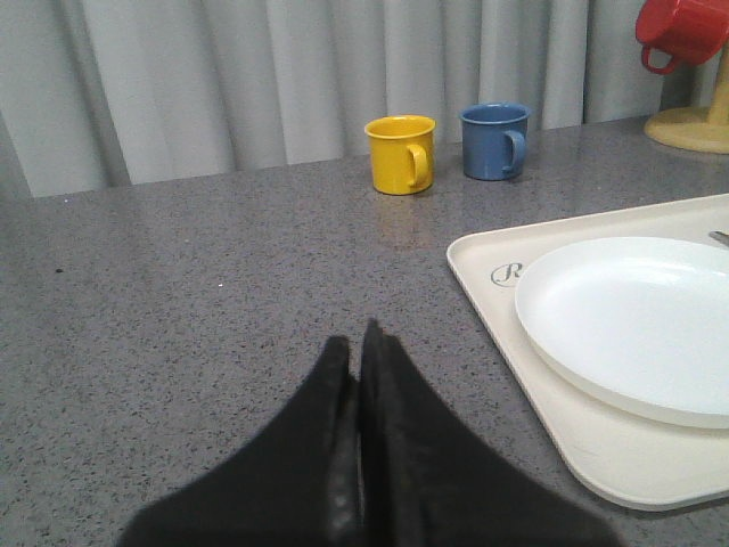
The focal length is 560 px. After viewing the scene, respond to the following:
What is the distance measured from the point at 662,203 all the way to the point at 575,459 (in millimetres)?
349

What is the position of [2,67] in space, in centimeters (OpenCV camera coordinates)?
(-40.4, -20.1, 62.6)

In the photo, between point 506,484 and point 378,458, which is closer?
point 506,484

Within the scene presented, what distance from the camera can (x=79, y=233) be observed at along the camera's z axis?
59.2 cm

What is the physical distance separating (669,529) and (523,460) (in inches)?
2.68

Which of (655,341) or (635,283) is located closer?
(655,341)

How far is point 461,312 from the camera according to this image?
1.334ft

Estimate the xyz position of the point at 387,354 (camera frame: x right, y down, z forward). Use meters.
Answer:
(0.004, 0.020, 0.107)

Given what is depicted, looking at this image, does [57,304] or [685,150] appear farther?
[685,150]

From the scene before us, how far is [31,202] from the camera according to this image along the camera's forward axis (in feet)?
2.261

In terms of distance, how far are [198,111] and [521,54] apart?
0.408 meters

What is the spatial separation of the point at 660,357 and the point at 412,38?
478mm

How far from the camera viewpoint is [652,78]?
75.0cm

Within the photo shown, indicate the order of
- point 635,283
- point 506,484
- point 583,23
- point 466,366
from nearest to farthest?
point 506,484 < point 466,366 < point 635,283 < point 583,23

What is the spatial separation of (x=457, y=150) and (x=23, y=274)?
502mm

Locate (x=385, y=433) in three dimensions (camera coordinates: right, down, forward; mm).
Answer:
(3, 27, 83)

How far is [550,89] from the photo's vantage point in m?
0.740

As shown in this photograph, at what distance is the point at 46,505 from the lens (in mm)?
290

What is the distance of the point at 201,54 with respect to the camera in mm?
652

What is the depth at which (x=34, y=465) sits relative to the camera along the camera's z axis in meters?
0.315

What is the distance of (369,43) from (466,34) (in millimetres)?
123

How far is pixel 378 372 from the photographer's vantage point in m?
0.101

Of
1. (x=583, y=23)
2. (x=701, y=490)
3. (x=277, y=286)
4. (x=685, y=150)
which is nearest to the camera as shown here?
(x=701, y=490)
